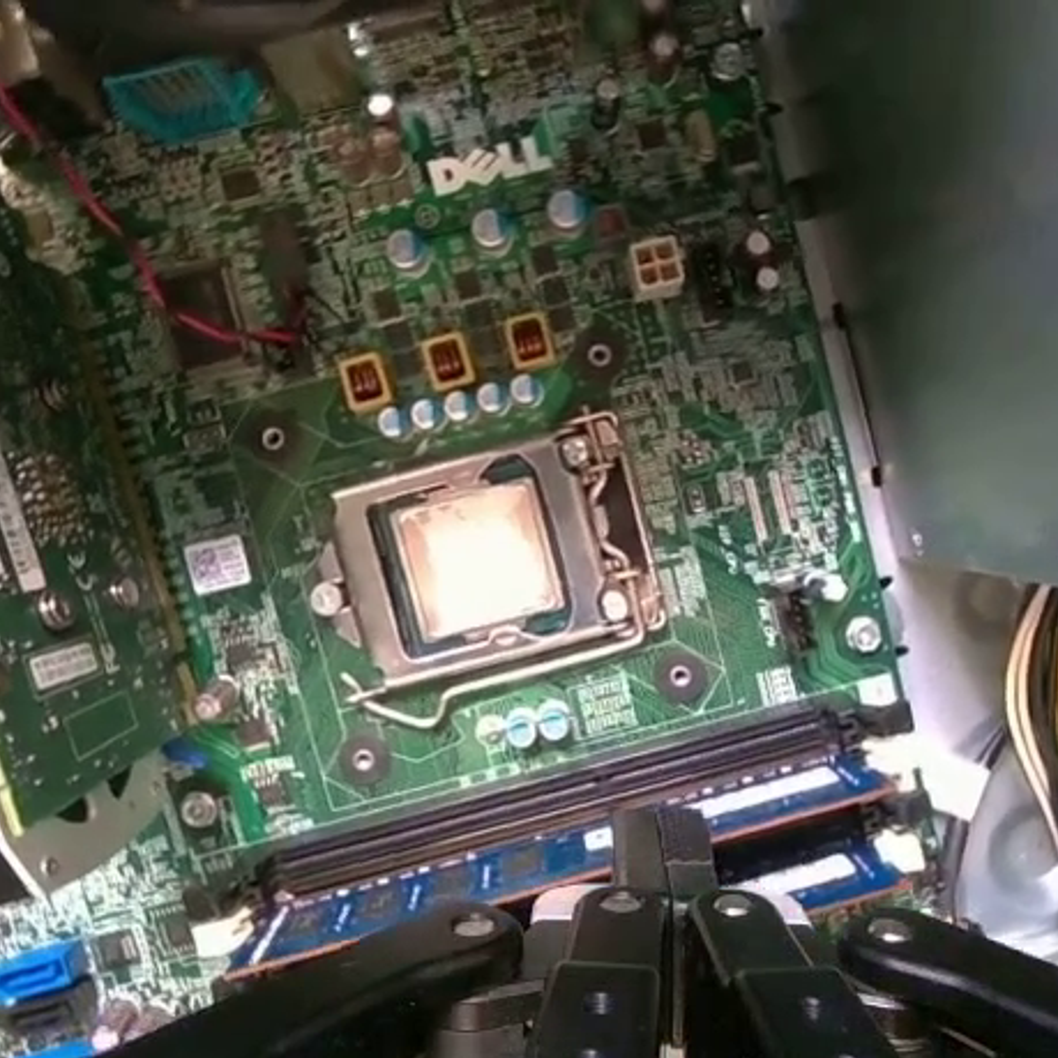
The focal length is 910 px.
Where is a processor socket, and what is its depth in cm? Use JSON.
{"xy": [485, 563], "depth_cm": 20.2}
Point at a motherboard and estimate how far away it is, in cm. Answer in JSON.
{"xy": [363, 455], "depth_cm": 20.3}
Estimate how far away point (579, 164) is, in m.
0.201
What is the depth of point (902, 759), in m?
0.196
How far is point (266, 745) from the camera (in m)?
0.207
